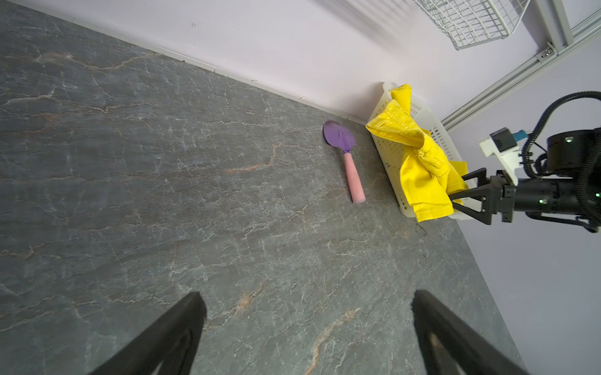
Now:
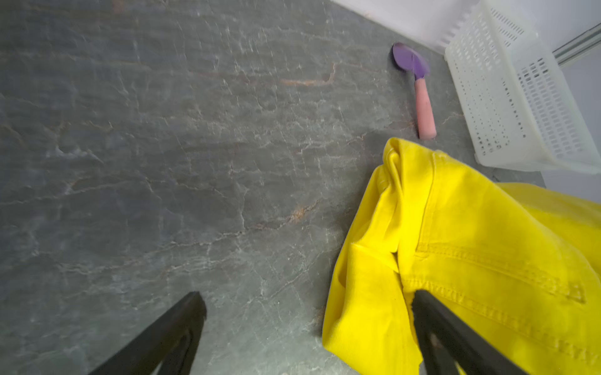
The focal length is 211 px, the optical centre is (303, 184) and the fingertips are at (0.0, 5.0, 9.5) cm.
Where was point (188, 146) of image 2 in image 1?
[125, 256]
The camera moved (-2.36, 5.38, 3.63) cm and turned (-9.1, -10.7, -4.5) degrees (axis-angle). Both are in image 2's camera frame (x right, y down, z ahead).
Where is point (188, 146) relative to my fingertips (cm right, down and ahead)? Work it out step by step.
Match in image 1: (125, 256)
Lens distortion: small, but non-square pixels can throw off triangulation
Depth ≈ 21.3 cm
Right of the camera ≈ -11.6 cm
Down from the camera ≈ -3.6 cm
Offset = (right, down, depth) − fingertips = (-11.6, -3.6, 21.3) − (0.0, 5.0, 9.5) = (-11.6, -8.6, 11.8) cm
Between the fingers? no
